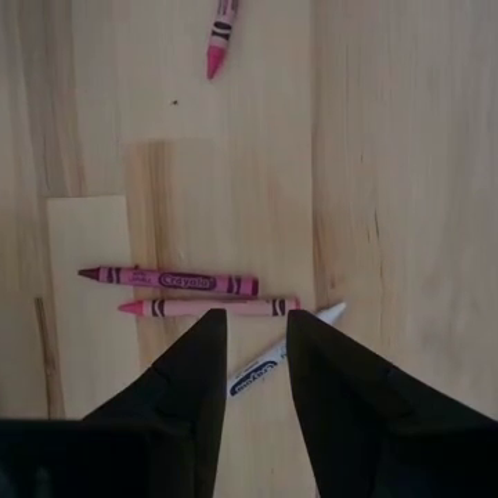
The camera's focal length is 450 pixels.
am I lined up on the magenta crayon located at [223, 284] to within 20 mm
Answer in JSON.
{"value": false}

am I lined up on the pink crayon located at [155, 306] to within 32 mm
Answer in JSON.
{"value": false}

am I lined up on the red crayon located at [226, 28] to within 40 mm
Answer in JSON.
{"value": false}

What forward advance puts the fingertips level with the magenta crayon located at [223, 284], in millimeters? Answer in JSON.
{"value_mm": 109}

